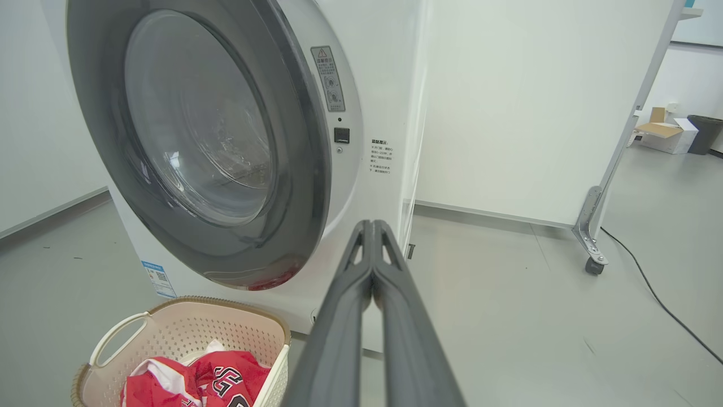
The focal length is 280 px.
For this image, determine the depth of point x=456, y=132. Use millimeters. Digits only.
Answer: 883
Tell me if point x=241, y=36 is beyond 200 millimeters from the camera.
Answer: yes
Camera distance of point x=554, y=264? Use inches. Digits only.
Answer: 33.3
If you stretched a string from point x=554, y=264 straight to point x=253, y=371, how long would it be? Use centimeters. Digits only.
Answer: 87.3
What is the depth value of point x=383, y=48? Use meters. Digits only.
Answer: 0.294
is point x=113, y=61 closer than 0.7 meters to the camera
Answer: yes
